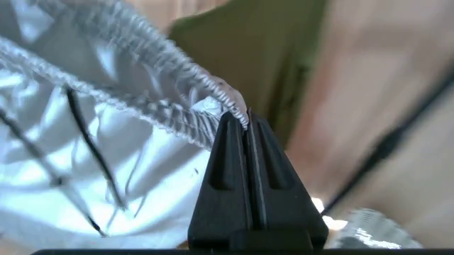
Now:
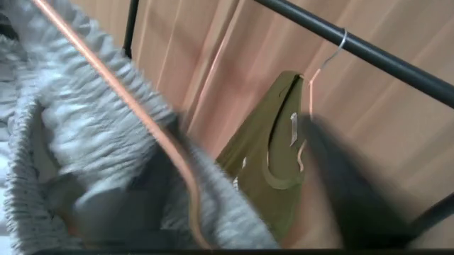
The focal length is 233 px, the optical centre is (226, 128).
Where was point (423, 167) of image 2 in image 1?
out of view
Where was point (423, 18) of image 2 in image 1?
out of view
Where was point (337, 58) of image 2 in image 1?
out of view
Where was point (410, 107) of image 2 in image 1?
out of view
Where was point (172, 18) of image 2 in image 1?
out of view
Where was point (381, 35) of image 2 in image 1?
out of view
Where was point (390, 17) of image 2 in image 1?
out of view
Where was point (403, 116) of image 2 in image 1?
out of view
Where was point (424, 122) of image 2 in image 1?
out of view
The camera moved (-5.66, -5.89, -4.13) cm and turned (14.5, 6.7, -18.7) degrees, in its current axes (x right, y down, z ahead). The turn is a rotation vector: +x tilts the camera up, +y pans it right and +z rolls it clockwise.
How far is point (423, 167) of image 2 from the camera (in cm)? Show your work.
Same point in image 1: out of view, so can't triangulate
Depth by eye ~ 58.3 cm
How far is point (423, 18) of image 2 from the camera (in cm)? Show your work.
Same point in image 1: out of view, so can't triangulate
Depth by eye ~ 46.5 cm
